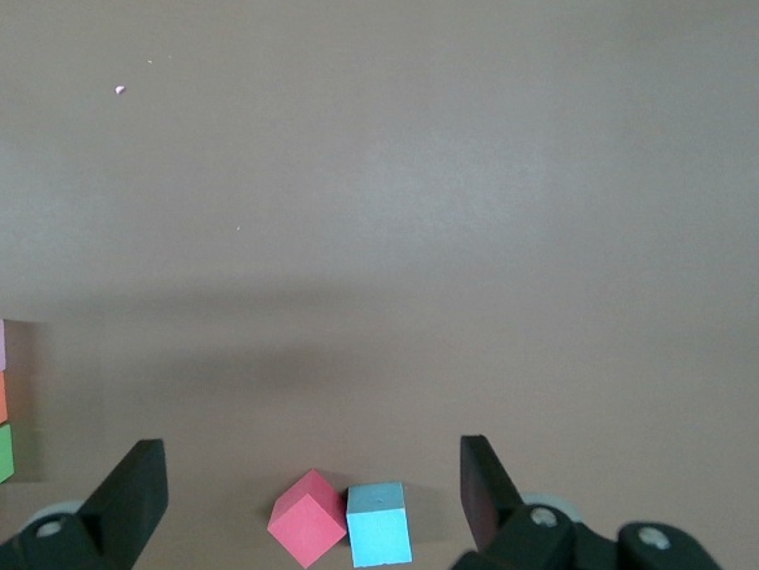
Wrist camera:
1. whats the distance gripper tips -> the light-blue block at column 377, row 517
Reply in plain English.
The distance separating the light-blue block at column 377, row 517 from the fingertips is 0.412 meters.
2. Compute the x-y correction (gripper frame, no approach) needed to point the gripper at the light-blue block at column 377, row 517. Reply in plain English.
To line the gripper up with the light-blue block at column 377, row 517 in its own frame, it should move 0.045 meters right and 0.246 meters down.
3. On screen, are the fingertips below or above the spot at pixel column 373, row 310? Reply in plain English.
The fingertips appear below the spot at pixel column 373, row 310 in the shot.
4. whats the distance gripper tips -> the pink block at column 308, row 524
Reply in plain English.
The distance separating the pink block at column 308, row 524 from the fingertips is 0.413 meters.
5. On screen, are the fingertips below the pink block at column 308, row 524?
No.
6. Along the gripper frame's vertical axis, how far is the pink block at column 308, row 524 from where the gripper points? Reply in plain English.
The up/down offset of the pink block at column 308, row 524 from the tool axis, in the gripper's own frame, is 0.252 meters down.
